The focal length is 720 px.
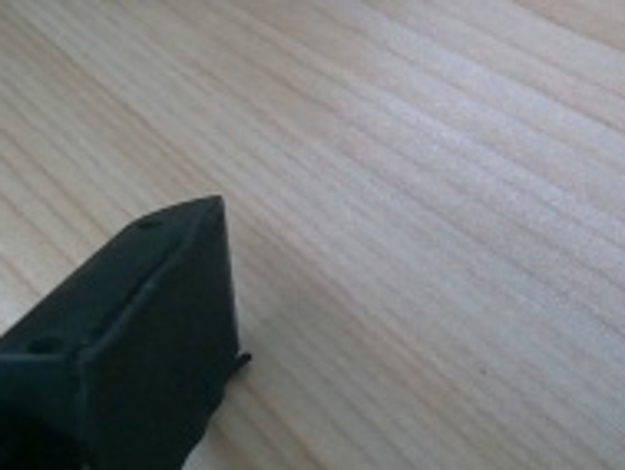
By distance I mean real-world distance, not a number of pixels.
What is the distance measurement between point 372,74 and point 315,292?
0.041 m

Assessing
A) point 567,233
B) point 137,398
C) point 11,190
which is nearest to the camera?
point 137,398

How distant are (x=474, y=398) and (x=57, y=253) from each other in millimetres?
67

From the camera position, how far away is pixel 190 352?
3.12 inches

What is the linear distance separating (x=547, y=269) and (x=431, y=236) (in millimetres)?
18

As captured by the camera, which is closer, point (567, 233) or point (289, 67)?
point (567, 233)

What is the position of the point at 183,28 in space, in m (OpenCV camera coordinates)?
(-0.023, -0.038, 0.136)

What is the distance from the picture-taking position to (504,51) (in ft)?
0.400

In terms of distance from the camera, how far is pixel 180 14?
137 millimetres

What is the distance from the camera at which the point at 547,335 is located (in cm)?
10.0

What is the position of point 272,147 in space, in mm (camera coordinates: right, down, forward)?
(-6, -15, 122)

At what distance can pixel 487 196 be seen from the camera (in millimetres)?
111

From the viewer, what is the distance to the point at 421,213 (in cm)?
11.2

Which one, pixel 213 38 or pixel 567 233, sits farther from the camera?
pixel 213 38

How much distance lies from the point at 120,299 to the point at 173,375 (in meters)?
0.012

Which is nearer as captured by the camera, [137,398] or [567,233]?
[137,398]

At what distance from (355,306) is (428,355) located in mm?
13

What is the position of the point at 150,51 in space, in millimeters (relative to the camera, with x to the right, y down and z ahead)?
(-28, -33, 135)

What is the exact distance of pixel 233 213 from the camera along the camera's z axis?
118 millimetres

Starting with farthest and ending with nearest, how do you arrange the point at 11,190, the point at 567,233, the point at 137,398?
1. the point at 11,190
2. the point at 567,233
3. the point at 137,398

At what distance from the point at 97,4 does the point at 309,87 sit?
0.046m

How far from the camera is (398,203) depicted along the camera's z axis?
0.113m

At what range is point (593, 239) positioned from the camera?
0.104 metres
